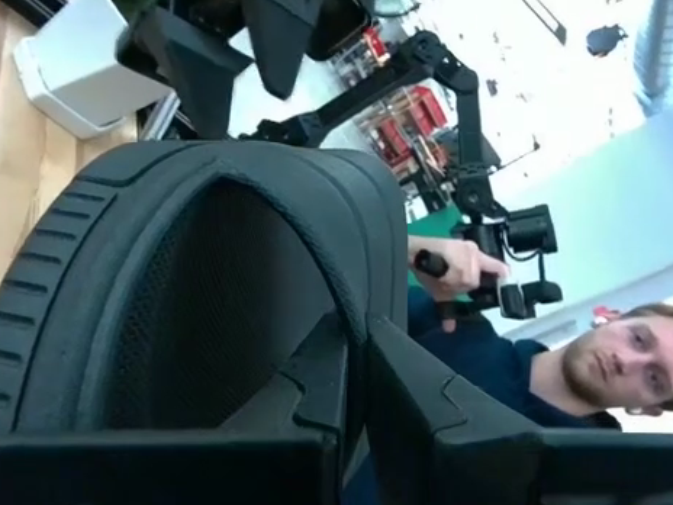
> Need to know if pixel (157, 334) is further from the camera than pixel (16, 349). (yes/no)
yes
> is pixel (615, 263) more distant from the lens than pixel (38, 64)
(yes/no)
yes
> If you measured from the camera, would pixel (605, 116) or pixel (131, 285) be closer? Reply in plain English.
It looks like pixel (131, 285) is nearer.
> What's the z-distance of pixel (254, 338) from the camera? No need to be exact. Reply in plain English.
6 inches from the camera.
